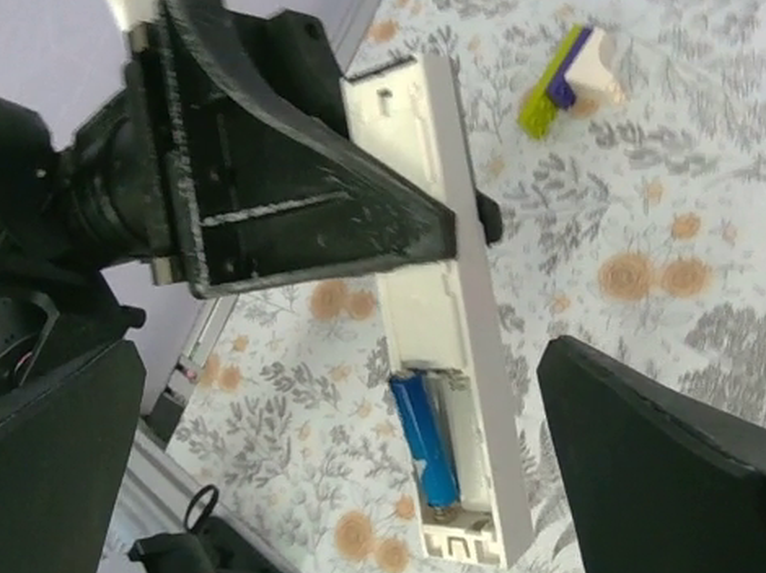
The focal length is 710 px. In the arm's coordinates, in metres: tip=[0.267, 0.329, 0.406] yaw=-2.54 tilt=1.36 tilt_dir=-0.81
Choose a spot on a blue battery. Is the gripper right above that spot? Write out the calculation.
Blue battery: at (435, 474)
Spot straight below the gripper: (486, 412)
Error right in the image ≈ -0.020 m
Error up in the image ≈ -0.014 m
Image right, in the arm's axes = (cos(yaw), sin(yaw)) = (cos(-2.54), sin(-2.54)) = (-0.824, -0.566)
Image up, in the arm's axes = (-sin(yaw), cos(yaw)) = (0.566, -0.824)
Move = error right × image right + error up × image up = -0.020 × (-0.824, -0.566) + (-0.014) × (0.566, -0.824) = (0.009, 0.023) m
New position = tip + move = (0.267, 0.329) + (0.009, 0.023) = (0.276, 0.352) m
Length of the move = √(0.009² + 0.023²) = 0.025 m
Lined up (within 0.02 m)? 0.025 ≥ 0.02, so no
